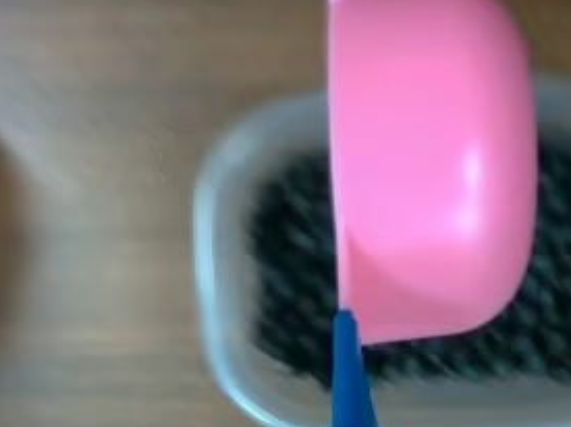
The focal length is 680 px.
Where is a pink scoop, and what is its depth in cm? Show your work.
Pixel: (430, 100)
Endpoints: (330, 158), (534, 150)
Apparent size = √((534 − 330)² + (158 − 150)²) = 204 px
Real size ≈ 4.0 cm
Distance = focal length × real size / apparent size = 680 × 4.0 / 204 = 13.3 cm
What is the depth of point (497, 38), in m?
0.132
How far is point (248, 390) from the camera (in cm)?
22.7
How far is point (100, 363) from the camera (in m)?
0.305
